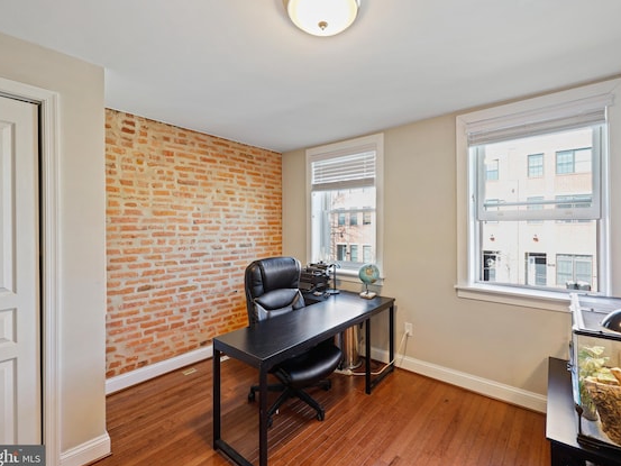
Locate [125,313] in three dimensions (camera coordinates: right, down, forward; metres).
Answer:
(-1.62, 0.71, 2.74)

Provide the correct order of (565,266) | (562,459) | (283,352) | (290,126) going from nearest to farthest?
(562,459) → (283,352) → (565,266) → (290,126)

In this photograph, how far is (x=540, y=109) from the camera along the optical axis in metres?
2.15

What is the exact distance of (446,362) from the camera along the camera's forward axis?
266cm

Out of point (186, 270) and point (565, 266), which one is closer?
point (565, 266)

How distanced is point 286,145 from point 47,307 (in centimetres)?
273

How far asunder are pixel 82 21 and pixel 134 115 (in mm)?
1296

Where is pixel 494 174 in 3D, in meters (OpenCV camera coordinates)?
(1.59, -0.50, 2.48)

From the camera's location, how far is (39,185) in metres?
1.78

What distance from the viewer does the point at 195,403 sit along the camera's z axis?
2.48m

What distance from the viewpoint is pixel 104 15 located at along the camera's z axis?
149 cm

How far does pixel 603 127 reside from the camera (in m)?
1.96

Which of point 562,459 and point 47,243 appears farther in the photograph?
point 47,243

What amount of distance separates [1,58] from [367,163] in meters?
2.76

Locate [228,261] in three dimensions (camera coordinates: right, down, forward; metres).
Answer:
(-0.92, 0.32, 3.48)

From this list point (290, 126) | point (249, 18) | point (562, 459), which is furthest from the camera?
point (290, 126)

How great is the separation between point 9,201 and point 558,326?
3.54 meters

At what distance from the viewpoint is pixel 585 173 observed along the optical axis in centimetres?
207

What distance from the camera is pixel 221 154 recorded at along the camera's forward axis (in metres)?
3.42

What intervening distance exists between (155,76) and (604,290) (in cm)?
341

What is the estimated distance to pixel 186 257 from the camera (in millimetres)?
3130

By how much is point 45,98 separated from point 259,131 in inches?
69.8
